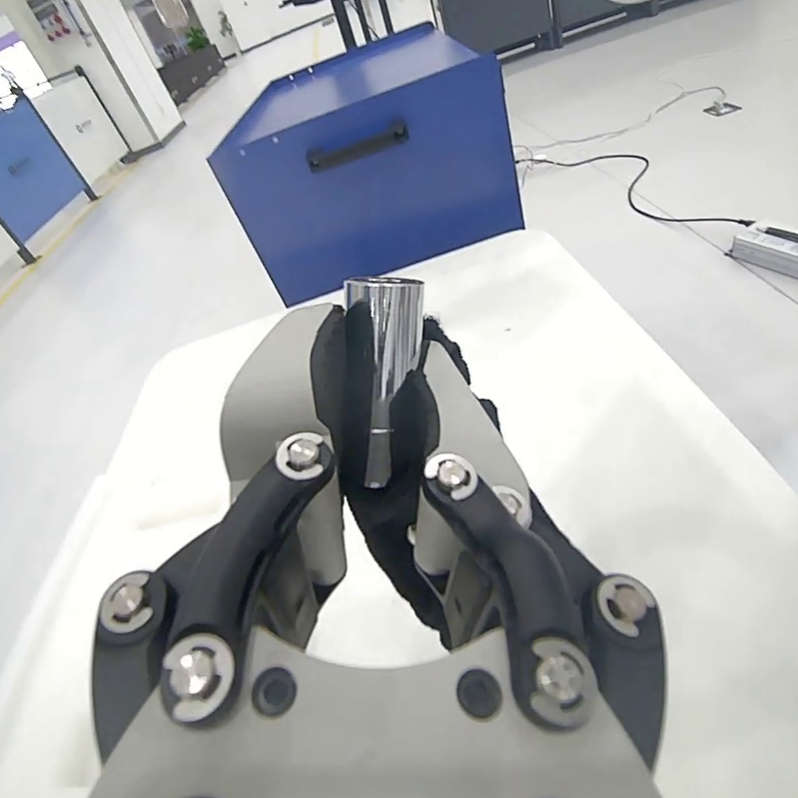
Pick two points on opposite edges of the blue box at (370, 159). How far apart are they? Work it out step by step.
Actual size ≈ 39.8 cm
Endpoints: (233, 206), (506, 114)
Apparent size = sqrt((506 - 233)^2 + (206 - 114)^2) = 288 px
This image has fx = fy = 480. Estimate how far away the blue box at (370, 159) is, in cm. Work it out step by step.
Depth = focal length * actual size / apparent size = 480 * 39.8 / 288 = 66.3 cm
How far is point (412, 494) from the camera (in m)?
0.112
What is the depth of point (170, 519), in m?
0.424
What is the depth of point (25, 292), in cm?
334.2
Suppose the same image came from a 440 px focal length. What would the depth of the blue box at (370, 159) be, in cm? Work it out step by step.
Depth = focal length * actual size / apparent size = 440 * 39.8 / 288 = 60.8 cm
